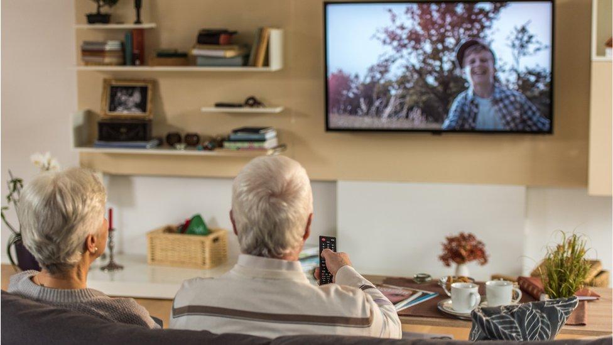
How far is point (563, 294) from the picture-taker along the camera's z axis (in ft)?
9.64

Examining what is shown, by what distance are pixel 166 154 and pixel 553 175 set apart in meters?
2.40

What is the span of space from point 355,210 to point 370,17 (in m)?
1.17

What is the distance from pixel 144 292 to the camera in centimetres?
478

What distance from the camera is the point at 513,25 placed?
14.4 feet

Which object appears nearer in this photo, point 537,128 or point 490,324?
point 490,324

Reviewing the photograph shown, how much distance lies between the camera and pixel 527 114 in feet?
14.6

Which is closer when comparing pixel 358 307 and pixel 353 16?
pixel 358 307

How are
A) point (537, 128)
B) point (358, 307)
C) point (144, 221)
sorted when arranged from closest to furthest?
point (358, 307) < point (537, 128) < point (144, 221)

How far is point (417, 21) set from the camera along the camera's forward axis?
452 cm

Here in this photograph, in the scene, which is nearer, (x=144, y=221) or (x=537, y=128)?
(x=537, y=128)

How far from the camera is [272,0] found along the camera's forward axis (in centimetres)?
484

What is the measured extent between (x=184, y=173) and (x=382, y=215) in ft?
4.31

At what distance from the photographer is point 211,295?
1.91 m

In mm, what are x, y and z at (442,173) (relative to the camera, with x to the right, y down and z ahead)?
(819, 4, 4746)

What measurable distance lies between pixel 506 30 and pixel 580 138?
76cm

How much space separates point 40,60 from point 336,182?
7.03ft

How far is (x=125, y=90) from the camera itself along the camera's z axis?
5090 mm

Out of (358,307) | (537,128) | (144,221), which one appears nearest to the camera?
(358,307)

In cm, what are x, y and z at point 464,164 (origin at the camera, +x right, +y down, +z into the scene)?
(95, -5, 471)

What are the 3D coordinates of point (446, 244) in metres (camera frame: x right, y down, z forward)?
(0.80, 0.41, 4.50)

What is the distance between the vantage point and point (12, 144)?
5.40 meters

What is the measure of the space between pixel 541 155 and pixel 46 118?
3.21 meters
